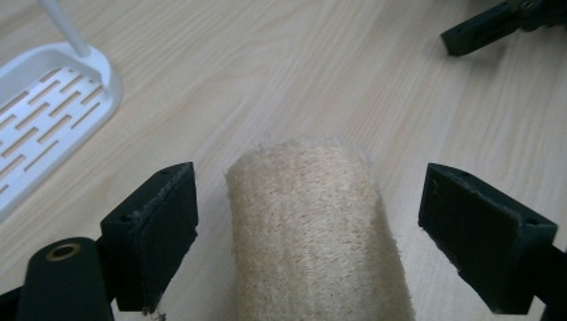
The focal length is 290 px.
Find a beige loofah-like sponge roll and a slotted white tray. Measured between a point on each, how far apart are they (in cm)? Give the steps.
Beige loofah-like sponge roll: pixel (320, 270), depth ≈ 8.6 cm
Slotted white tray: pixel (59, 80), depth ≈ 18.6 cm
Difference in the image plane ≈ 17.7 cm
Depth difference = 18.6 - 8.6 = 10.0 cm
Distance = √(difference in the image plane² + depth difference²) = √(17.7² + 10.0²) = 20.3 cm
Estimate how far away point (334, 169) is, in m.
0.102
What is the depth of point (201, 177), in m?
0.162
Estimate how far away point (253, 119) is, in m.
0.182
